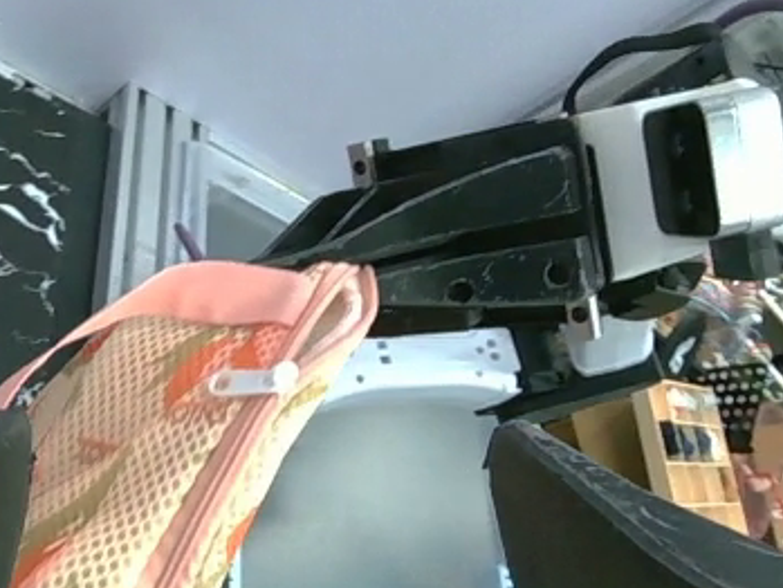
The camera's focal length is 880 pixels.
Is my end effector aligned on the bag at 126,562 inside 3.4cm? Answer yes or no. No
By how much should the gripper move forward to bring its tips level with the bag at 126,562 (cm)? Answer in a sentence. In the gripper's forward direction, the gap from the tips to the bag at 126,562 measures 1.2cm.
